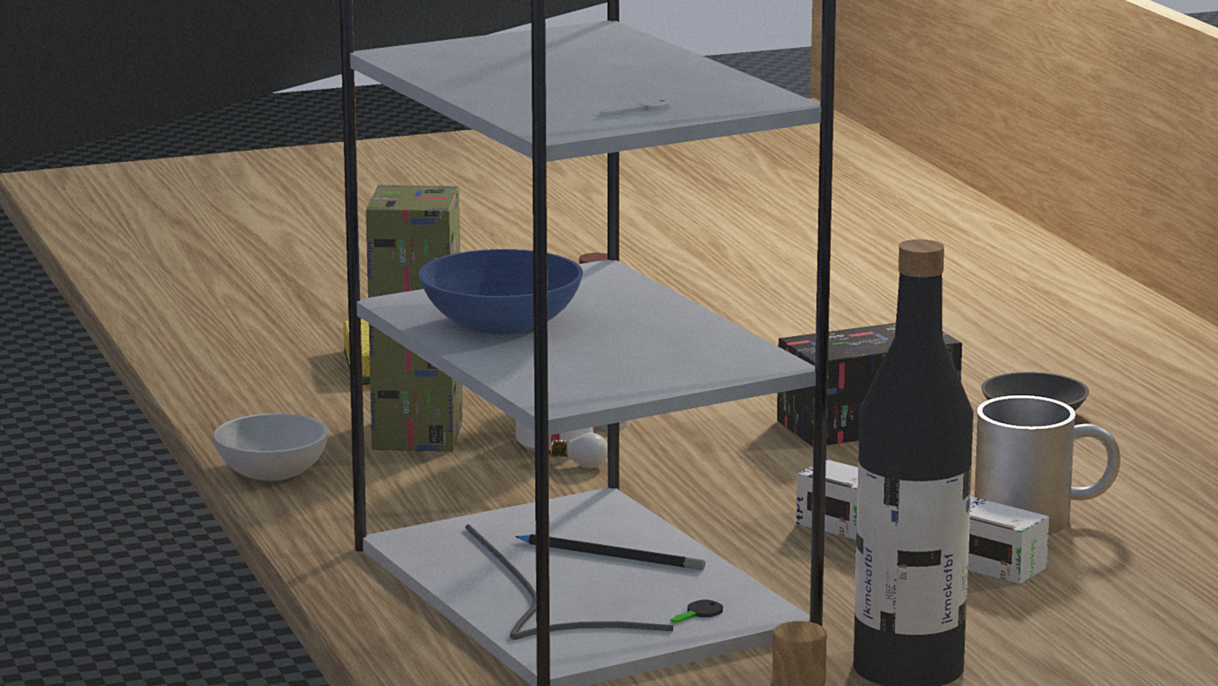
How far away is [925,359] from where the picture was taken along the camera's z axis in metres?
2.122

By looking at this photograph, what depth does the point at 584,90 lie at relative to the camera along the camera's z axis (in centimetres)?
218.8

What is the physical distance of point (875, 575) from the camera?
216.3 centimetres

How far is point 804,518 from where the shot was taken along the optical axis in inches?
96.69

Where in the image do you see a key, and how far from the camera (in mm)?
(699, 610), 2269 mm

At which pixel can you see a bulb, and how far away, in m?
(582, 450), 2.562 m

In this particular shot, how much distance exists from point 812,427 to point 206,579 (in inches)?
77.84

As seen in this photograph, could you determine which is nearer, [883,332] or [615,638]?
[615,638]

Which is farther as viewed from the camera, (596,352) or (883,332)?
(883,332)

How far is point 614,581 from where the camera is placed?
7.642 feet

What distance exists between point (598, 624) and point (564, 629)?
24 millimetres

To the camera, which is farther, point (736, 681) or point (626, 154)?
point (626, 154)

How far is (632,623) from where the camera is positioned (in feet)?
7.368

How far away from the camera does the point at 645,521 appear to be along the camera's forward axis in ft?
8.008

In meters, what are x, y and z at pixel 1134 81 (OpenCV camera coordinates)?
(0.492, -0.244, 3.013)

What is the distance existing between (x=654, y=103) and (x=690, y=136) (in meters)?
0.053

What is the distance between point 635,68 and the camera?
2.248 meters

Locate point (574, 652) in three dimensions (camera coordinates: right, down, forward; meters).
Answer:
(-0.024, 0.212, 2.209)

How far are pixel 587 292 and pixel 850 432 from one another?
1.164 ft
